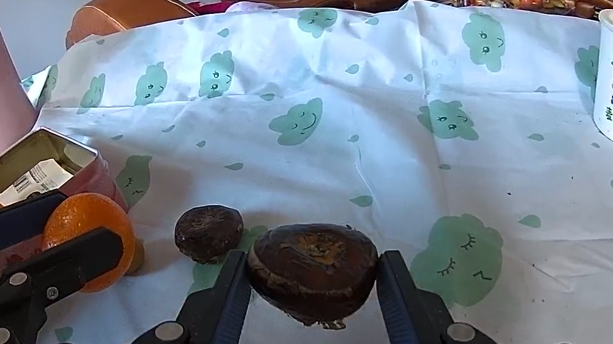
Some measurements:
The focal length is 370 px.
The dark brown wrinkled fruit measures 3.9 centimetres across.
